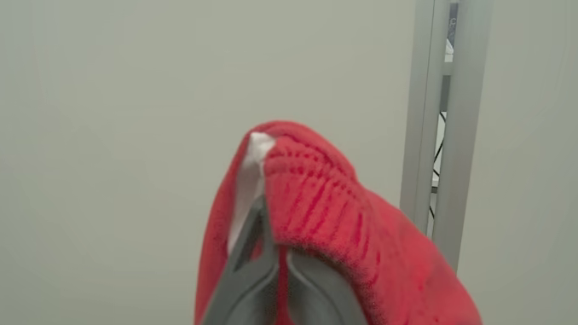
Compared with the point at (72, 277), is the point at (471, 111) farther from the camera? (yes/no) No.
Can you tell how much farther the camera is from the point at (134, 100) than from the point at (546, 240) (centimetres)? 16.0
So how far is the point at (546, 240) from the point at (153, 209) (centimetres)? 51.9
Taking 46 cm as the threshold, is the point at (153, 209) beyond it from the camera? (yes/no) Yes.
Compute the depth of the point at (459, 46) in camera coordinates. Measure in centimetres. 46.3
How far is the point at (459, 46) located from the point at (72, 277) (centimetres)? 71.2
